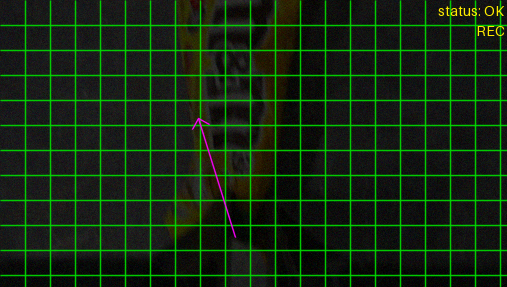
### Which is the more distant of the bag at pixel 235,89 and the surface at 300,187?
The surface at 300,187

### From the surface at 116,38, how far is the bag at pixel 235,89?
0.125 metres

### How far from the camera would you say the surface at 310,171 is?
0.158 metres

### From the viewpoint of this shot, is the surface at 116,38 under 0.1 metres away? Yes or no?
No

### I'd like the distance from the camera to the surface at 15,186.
0.255 metres

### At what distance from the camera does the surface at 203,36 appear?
0.139 metres

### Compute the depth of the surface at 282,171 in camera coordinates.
0.164 metres

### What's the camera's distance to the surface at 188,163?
0.188 metres

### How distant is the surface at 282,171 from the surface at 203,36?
0.071 metres

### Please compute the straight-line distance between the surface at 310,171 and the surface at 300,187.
0.009 metres

